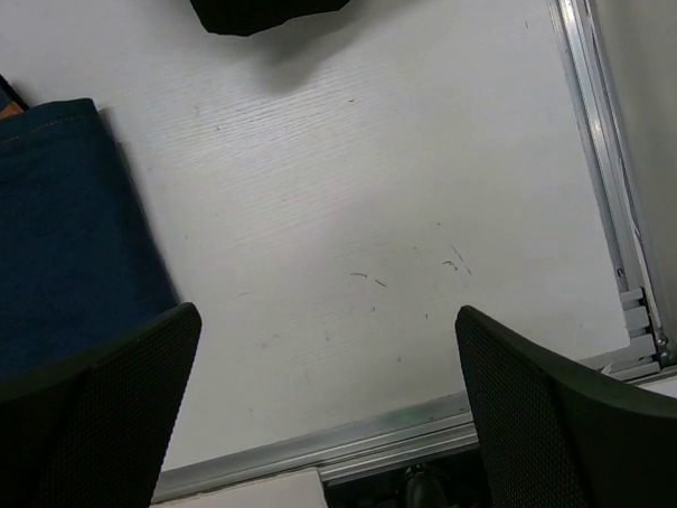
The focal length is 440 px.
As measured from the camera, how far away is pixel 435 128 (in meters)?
0.401

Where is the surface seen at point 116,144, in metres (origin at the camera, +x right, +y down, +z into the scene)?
(-0.210, -0.104, 0.418)

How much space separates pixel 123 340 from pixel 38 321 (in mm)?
408

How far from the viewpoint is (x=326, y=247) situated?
0.419 metres

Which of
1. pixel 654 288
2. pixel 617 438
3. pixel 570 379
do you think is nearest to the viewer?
pixel 617 438

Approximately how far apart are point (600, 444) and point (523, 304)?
37.6 centimetres

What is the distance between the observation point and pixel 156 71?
0.409 metres

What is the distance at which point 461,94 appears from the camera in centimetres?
39.7

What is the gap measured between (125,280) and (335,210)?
0.697 feet

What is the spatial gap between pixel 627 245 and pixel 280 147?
340 mm

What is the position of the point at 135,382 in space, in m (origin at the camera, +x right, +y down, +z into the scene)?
(-0.049, 0.031, 0.106)

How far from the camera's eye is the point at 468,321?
0.447 ft

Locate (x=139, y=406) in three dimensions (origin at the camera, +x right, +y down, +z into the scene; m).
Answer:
(-0.049, 0.038, 0.107)

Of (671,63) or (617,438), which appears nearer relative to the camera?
(617,438)

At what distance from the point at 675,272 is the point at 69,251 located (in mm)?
572

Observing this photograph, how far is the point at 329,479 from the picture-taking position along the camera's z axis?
0.443 metres

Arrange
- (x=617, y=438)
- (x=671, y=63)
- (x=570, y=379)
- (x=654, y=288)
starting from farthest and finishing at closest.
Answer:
1. (x=654, y=288)
2. (x=671, y=63)
3. (x=570, y=379)
4. (x=617, y=438)

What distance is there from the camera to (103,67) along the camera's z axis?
1.348ft

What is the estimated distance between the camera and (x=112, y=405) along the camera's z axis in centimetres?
9.6

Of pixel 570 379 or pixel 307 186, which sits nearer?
pixel 570 379

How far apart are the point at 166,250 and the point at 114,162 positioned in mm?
92

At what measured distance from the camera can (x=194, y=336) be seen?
0.481 ft

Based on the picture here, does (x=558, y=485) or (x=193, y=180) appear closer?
(x=558, y=485)
